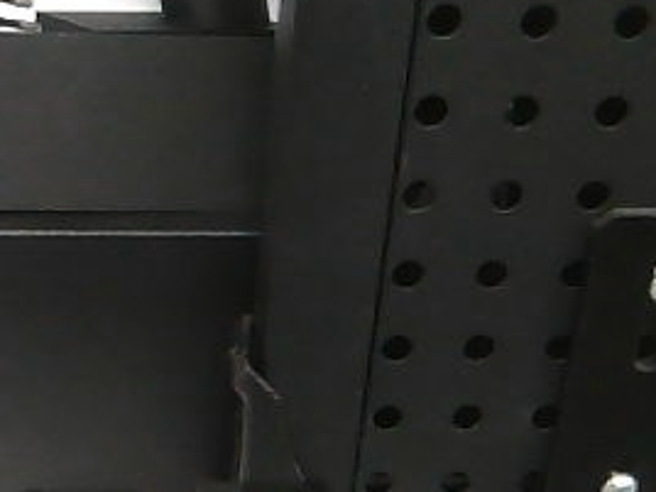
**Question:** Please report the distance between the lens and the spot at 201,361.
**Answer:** 26.6 cm.

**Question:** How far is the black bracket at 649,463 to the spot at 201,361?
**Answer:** 9.4 cm.

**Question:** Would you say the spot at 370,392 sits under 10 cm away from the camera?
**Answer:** No.

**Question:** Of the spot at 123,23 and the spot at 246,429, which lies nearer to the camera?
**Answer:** The spot at 246,429.

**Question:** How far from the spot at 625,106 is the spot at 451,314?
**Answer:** 4.8 cm.

